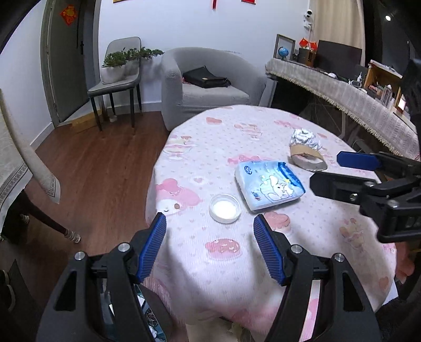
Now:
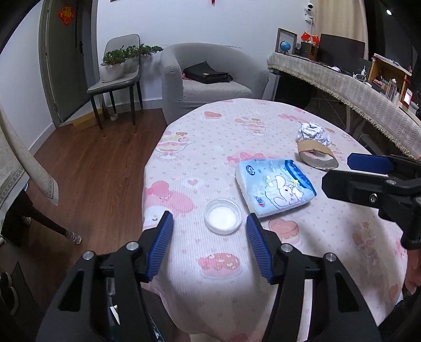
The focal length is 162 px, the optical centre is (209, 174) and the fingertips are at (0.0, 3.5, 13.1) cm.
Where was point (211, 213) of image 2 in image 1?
[214, 205]
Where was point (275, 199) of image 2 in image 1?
[269, 194]
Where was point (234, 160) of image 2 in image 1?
[234, 162]
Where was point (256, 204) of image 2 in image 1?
[253, 198]
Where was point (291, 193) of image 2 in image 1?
[283, 190]
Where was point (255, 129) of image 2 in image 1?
[252, 134]
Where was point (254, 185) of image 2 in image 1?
[251, 183]
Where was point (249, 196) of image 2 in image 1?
[247, 192]
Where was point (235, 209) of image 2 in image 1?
[235, 202]
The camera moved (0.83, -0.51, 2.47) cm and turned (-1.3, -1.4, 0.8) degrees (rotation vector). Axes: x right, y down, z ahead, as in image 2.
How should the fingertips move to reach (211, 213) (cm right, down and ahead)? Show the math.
Same point in image 1: (214, 205)
Lens distortion: small
With the camera's turn undone = (214, 205) rotated by (1.3, 1.4, -0.8) degrees = (218, 201)
Shift in y = 201 - 213 = -12 px
Pixels from centre = 201 - 174 = 27 px
Depth = (focal length × move down - pixels from centre × move ahead) / shift = (162 × (-0.51) - 27 × 2.47) / (-12) = (-82.62 - 66.69) / (-12) = -149.31 / (-12) = 12.4 cm
Right of the camera = (x - centre x) × depth / focal length = (211 - 209) × 12.4 / 162 = 0.2 cm
Down from the camera = (y - centre y) × depth / focal length = (213 - 174) × 12.4 / 162 = 3.0 cm
Offset = (right, down, depth) - fingertips = (0.2, 3.0, 12.4) - (0.0, 3.5, 13.1) = (0.2, -0.5, -0.7) cm
Would the fingertips close on that exact spot? yes
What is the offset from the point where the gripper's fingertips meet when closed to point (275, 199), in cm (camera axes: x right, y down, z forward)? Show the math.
Same point in image 1: (269, 194)
Lens distortion: small
With the camera's turn undone = (269, 194) rotated by (1.3, 1.4, -0.8) degrees = (274, 190)
Shift in y = 190 - 199 = -9 px, too small to triangulate
Depth by eye ≈ 12.8 cm
Right of the camera ≈ 5.6 cm
Down from the camera ≈ 2.1 cm
Offset = (right, down, depth) - fingertips = (5.6, 2.1, 12.8) - (0.0, 3.5, 13.1) = (5.6, -1.4, -0.3) cm
Would the fingertips close on that exact spot? no
